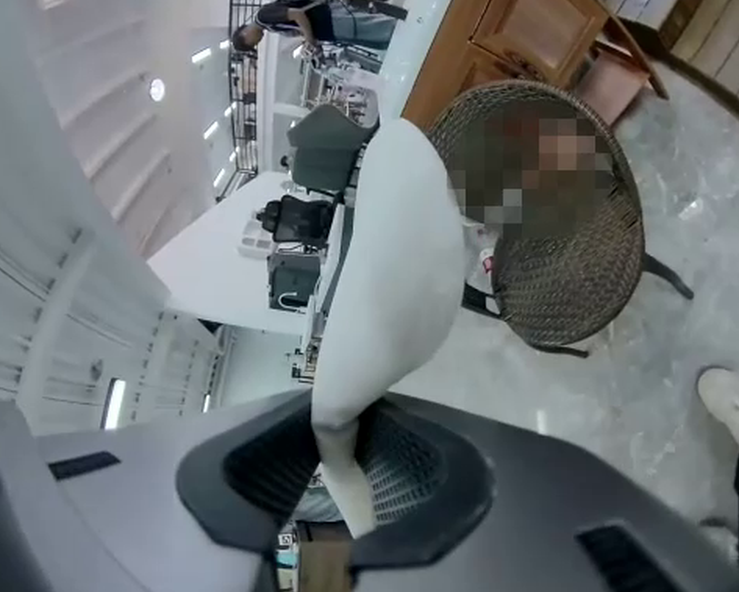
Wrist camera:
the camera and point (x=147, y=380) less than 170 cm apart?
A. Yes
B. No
B. No
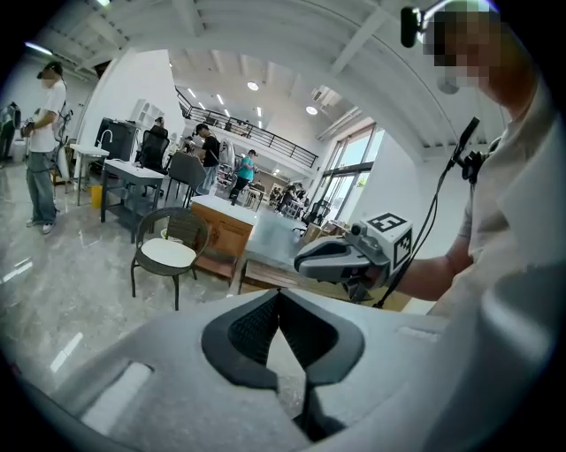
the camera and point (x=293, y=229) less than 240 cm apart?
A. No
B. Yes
A. No
